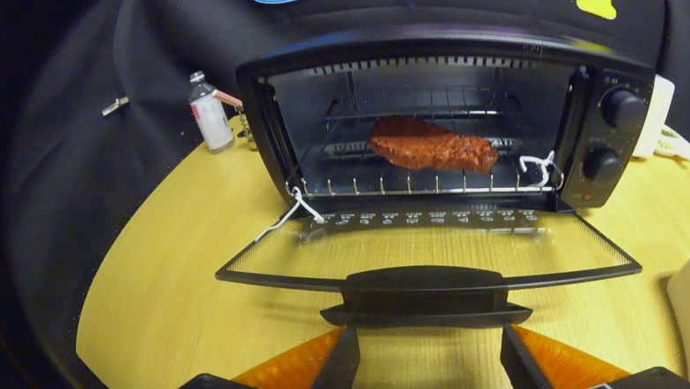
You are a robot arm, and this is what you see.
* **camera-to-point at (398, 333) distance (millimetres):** 191
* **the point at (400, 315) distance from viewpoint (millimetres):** 158
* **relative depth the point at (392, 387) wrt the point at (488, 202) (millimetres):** -94
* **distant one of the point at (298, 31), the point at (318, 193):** point at (298, 31)
